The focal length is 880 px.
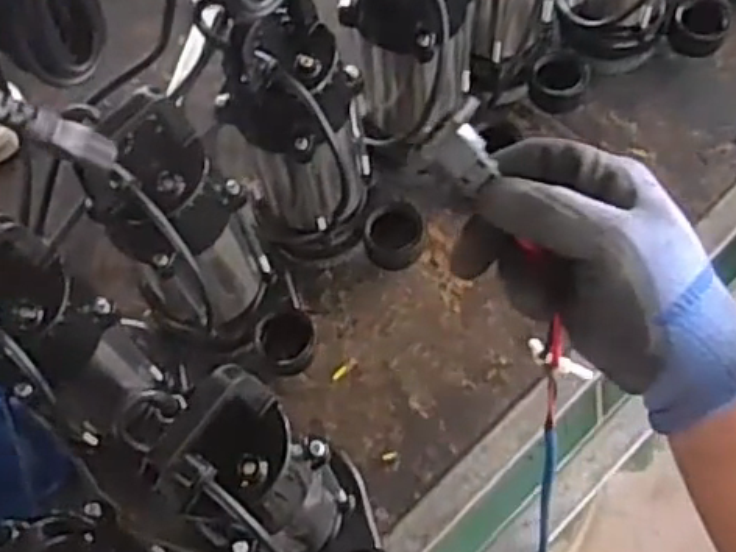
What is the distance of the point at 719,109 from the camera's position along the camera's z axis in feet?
2.944

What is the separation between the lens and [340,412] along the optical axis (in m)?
0.799

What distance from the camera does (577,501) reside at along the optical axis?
0.743 m

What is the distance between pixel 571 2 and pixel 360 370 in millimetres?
428

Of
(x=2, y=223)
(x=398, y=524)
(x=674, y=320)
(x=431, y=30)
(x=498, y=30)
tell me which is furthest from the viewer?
(x=498, y=30)

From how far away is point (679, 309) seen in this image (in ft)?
1.212

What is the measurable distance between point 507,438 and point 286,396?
0.656 feet

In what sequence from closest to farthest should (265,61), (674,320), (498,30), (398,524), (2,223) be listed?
(674,320) → (2,223) → (265,61) → (398,524) → (498,30)

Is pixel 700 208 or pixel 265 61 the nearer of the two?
pixel 265 61

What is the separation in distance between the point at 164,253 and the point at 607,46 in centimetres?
52.7

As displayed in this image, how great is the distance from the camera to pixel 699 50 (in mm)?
893

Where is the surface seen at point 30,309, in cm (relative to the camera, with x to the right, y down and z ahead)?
(-21.4, 2.1, 56.5)

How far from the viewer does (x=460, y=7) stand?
0.695 meters

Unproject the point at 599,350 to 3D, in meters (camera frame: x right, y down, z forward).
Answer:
(0.110, 0.035, 0.418)

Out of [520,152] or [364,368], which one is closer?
[520,152]

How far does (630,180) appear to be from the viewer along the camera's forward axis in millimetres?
393

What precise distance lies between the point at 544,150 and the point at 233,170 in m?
0.437

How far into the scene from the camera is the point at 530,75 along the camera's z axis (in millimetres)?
868

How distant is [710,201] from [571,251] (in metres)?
0.551

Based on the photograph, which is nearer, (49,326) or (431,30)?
(49,326)

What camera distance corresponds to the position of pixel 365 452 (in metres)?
0.778

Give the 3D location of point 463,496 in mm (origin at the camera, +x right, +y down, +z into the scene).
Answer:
(81, 187, 751)

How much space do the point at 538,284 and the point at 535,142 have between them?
6.5 centimetres
